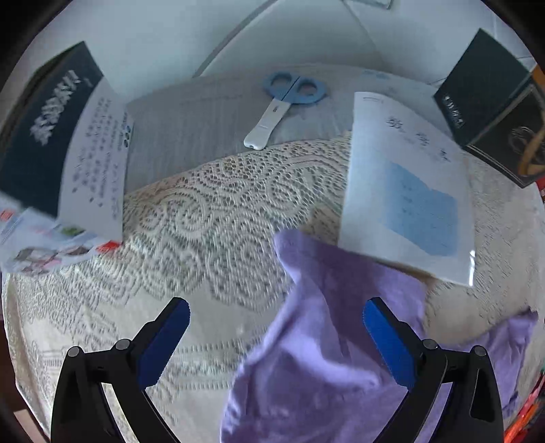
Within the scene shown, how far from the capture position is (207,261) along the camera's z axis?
0.163 meters

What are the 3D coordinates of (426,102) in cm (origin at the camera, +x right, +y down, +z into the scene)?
(24.5, -21.8, 22.0)

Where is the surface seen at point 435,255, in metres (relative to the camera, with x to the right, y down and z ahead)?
(0.159, 0.019, 0.164)

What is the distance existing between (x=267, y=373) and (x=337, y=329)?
6.5 centimetres

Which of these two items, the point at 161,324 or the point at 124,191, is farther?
the point at 124,191

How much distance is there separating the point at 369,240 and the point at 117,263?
22.9 cm

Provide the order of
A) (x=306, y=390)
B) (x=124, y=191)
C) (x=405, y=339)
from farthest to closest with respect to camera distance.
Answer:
(x=124, y=191) → (x=306, y=390) → (x=405, y=339)

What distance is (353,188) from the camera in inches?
6.99

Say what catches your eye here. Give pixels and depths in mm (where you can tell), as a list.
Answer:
- lilac garment (317, 351): 136 mm
- dark booklet (51, 130)
- cream lace tablecloth (211, 218)

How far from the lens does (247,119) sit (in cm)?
19.3

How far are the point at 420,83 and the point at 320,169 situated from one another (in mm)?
312

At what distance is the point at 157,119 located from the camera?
0.631 ft

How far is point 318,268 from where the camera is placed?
156 mm

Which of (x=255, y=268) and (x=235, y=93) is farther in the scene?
(x=235, y=93)

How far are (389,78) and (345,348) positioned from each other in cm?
37.4

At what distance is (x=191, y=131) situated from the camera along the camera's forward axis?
0.189 metres

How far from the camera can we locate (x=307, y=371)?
0.140m

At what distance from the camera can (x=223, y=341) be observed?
150 millimetres
